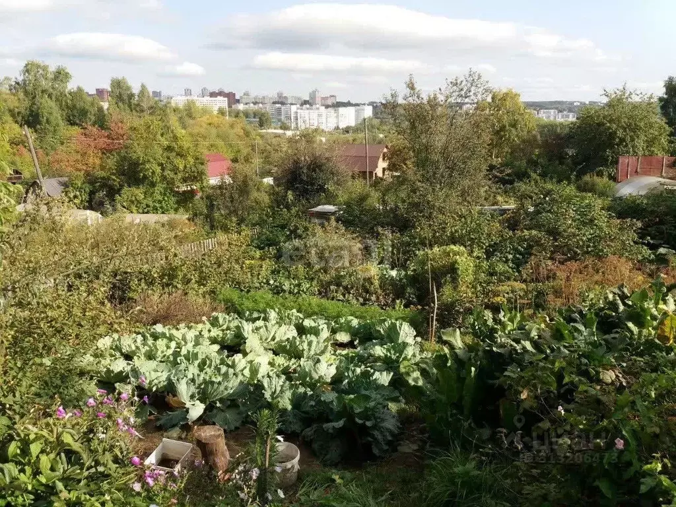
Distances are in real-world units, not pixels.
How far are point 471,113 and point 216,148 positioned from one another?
37.9 m

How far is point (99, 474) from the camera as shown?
355 cm

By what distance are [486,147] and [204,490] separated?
561 inches

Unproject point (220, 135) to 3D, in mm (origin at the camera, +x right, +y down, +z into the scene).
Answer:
(-11188, -11251, 53125)

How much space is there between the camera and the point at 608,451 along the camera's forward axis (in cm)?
288

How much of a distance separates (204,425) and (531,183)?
1933cm

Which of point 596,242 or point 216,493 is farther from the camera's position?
point 596,242

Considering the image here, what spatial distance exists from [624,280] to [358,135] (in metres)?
56.8

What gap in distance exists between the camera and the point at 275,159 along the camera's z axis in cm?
2172

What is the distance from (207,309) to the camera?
29.7 ft

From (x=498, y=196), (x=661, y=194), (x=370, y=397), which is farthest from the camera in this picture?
(x=498, y=196)

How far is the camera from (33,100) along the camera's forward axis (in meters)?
47.2

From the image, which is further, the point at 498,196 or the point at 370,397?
the point at 498,196

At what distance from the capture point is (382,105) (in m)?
16.3

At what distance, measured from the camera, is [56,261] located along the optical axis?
21.3ft

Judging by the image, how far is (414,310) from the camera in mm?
9773

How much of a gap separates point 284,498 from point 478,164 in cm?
1312

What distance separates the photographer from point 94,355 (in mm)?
5480

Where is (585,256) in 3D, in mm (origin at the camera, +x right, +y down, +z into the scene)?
(5027, 60, 11312)

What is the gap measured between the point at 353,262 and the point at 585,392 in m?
8.85

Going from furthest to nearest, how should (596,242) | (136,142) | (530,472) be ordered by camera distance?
(136,142) → (596,242) → (530,472)

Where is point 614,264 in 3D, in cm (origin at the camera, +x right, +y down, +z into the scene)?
(506, 20, 1017)

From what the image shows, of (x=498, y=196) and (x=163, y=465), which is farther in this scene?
(x=498, y=196)
